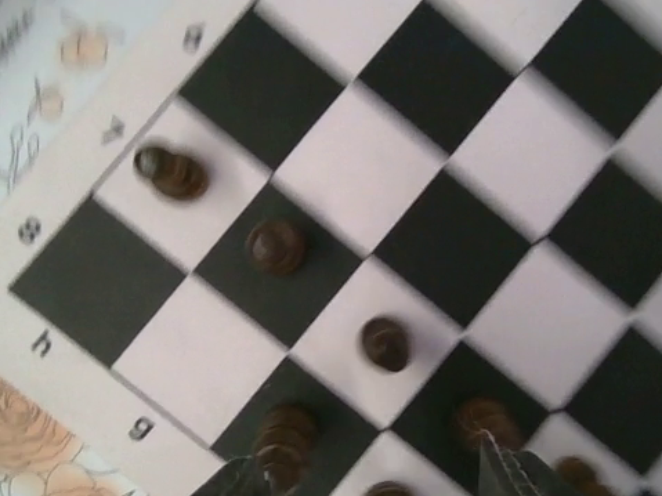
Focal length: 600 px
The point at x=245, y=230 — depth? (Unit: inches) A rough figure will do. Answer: roughly 7 inches
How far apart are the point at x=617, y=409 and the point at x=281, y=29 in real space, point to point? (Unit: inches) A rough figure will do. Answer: roughly 6 inches
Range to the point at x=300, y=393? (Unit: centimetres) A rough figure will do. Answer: roughly 18 centimetres
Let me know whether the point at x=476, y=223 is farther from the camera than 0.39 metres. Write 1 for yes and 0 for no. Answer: 0
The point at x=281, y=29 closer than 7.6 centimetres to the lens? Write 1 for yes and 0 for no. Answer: 0
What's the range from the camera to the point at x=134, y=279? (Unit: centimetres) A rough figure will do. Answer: roughly 18 centimetres
